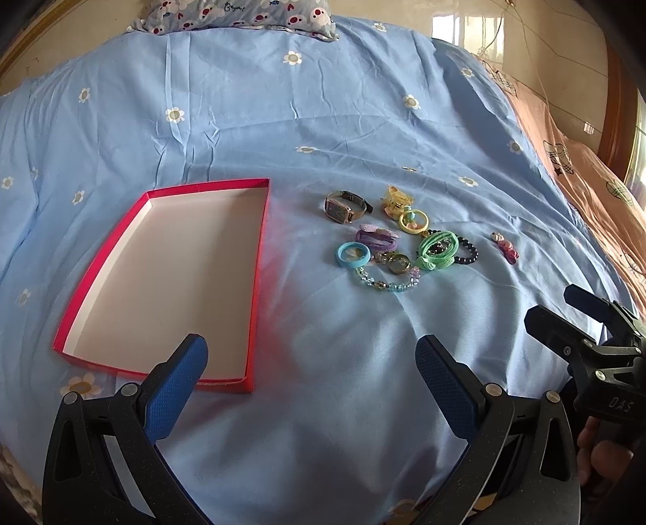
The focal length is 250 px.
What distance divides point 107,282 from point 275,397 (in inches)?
9.80

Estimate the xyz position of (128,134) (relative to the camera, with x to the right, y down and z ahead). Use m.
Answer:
(-0.442, -0.316, 0.416)

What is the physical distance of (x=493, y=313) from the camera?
0.614 feet

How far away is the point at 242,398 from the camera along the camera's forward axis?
0.15 metres

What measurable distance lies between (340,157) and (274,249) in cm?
26.2

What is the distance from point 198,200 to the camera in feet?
1.14

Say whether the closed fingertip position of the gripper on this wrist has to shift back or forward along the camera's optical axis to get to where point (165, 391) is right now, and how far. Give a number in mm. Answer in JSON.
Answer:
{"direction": "back", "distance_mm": 65}

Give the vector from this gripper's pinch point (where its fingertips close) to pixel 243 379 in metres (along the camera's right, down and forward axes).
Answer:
(-0.043, 0.037, 0.012)

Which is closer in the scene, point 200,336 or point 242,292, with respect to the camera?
point 200,336

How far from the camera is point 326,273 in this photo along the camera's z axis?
240mm

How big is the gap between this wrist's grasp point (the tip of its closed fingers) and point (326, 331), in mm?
60

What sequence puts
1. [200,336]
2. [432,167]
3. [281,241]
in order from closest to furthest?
1. [200,336]
2. [281,241]
3. [432,167]

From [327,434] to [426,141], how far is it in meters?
0.64

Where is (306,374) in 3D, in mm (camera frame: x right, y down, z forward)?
(-3, 75, 161)

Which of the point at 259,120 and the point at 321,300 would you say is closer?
the point at 321,300

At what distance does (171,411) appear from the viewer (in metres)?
0.07

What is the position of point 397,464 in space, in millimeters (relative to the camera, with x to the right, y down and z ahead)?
(54, 125, 112)

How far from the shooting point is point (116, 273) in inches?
9.44

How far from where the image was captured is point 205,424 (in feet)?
0.44

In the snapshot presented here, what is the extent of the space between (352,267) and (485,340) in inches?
5.80

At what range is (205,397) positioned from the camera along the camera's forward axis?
154mm

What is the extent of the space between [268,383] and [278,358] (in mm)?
21

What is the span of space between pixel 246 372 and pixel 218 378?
40mm

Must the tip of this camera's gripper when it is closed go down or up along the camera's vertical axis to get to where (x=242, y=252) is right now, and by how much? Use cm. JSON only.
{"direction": "up", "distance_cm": 4.9}

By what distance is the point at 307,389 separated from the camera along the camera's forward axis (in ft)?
0.50

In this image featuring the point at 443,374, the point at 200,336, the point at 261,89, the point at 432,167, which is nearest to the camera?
the point at 443,374

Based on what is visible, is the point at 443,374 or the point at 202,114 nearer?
the point at 443,374
